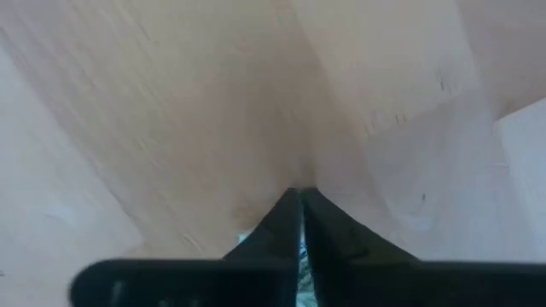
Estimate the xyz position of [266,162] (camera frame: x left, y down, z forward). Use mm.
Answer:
(2, 4, 98)

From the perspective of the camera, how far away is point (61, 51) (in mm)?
89

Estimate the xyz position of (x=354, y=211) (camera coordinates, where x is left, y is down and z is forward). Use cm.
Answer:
(-3.0, 2.2, 10.2)

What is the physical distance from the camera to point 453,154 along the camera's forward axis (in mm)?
95

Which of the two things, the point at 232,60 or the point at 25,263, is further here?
the point at 25,263

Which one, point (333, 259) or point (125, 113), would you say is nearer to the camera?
point (333, 259)

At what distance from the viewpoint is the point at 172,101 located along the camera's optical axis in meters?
0.093

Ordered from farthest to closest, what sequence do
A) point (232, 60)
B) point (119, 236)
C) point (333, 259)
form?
point (119, 236) → point (232, 60) → point (333, 259)

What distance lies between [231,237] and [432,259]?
0.078m

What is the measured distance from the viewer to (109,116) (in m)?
0.095

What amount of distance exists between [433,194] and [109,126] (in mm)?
117

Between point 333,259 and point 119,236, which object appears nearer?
point 333,259

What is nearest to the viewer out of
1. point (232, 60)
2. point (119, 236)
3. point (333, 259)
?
point (333, 259)

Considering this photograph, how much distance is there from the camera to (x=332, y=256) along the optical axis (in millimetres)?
67

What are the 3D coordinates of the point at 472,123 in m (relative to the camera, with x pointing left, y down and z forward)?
(-0.067, -0.010, 0.091)

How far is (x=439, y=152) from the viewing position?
3.72 inches

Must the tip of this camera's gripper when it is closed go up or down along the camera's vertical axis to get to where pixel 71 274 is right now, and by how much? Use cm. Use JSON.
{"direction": "down", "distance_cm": 3.3}

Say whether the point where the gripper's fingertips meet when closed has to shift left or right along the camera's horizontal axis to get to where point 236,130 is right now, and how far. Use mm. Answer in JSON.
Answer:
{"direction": "left", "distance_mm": 22}

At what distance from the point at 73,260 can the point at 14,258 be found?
2.5cm

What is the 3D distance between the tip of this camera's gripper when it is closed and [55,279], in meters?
0.108

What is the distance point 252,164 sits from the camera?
9.8 cm

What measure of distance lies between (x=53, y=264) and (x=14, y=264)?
16 mm

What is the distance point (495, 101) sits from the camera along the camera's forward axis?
89 millimetres

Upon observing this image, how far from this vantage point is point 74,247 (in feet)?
0.365

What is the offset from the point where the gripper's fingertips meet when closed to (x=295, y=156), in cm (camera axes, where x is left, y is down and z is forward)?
(0.2, -1.7, -1.2)

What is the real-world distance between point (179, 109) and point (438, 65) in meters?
0.085

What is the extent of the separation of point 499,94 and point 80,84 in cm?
13.7
